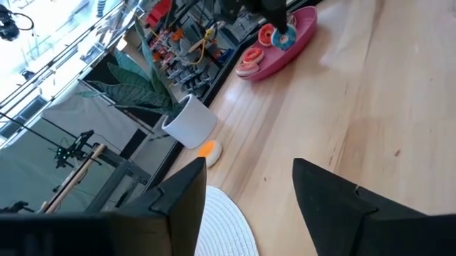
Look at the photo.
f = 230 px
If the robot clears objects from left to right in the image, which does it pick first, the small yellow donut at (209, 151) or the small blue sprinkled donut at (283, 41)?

The small yellow donut

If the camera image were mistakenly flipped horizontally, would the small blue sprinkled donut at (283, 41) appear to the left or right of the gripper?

Left

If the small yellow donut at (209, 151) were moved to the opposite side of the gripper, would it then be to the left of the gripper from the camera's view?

No

